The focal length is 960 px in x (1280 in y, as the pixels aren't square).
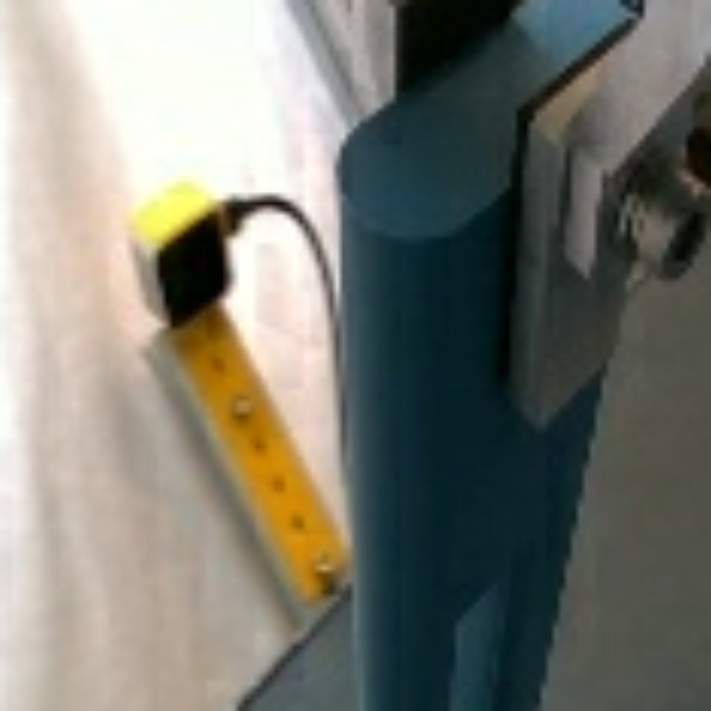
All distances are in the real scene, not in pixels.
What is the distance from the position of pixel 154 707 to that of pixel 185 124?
0.255 meters

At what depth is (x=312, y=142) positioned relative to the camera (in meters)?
0.616

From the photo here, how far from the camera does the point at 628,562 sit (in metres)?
0.471

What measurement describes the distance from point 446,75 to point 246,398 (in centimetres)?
41.3

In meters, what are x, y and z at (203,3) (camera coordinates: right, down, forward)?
(-0.090, -0.158, 0.604)

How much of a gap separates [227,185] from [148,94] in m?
0.058

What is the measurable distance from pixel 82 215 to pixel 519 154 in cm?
46.2

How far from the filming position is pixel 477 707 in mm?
215

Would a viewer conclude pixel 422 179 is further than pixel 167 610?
No

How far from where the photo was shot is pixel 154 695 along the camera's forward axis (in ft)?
1.668

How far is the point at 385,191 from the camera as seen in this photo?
11.8 cm

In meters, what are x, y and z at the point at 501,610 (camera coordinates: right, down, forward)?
(0.029, 0.038, 0.187)

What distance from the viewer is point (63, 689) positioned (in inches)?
18.95

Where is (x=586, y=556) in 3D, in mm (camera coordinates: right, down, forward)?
(118, 77, 476)

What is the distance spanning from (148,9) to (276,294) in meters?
0.145

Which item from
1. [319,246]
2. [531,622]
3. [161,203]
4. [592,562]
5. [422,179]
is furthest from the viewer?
[319,246]

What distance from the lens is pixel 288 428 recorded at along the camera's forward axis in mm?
578

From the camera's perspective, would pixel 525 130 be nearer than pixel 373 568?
Yes

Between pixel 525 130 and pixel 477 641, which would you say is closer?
pixel 525 130

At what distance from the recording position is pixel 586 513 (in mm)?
492

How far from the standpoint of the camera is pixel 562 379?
0.411ft

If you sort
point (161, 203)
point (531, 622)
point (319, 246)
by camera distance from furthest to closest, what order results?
point (319, 246)
point (161, 203)
point (531, 622)

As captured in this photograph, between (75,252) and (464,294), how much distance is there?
0.453 metres
